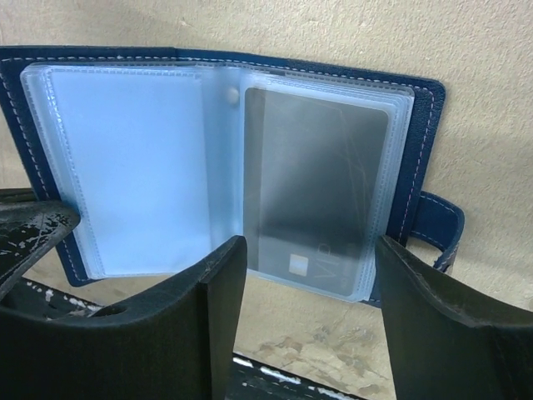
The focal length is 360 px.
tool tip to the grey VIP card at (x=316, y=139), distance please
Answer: About 4.2 centimetres.
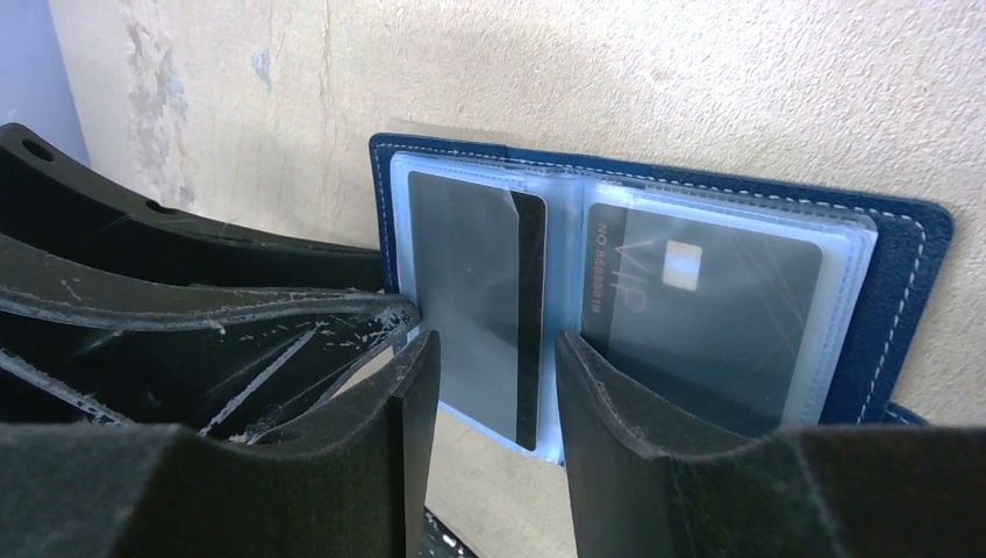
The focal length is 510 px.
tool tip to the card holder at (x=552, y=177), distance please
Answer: About 4.9 centimetres.
